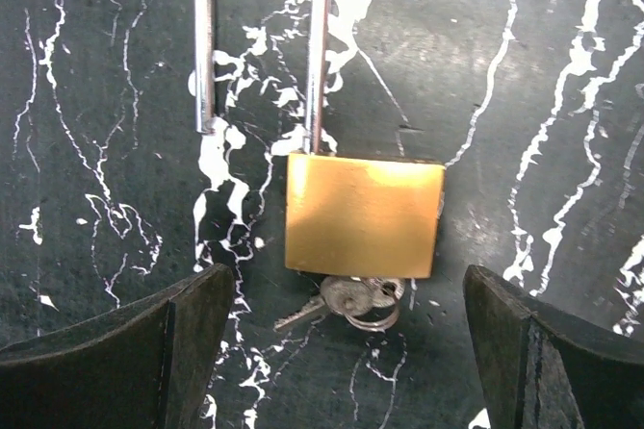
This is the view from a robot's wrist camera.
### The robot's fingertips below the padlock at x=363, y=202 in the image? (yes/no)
yes

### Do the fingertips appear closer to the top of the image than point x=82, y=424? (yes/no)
yes

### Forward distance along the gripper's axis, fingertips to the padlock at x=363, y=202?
0.021 m

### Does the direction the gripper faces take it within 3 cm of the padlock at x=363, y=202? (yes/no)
yes

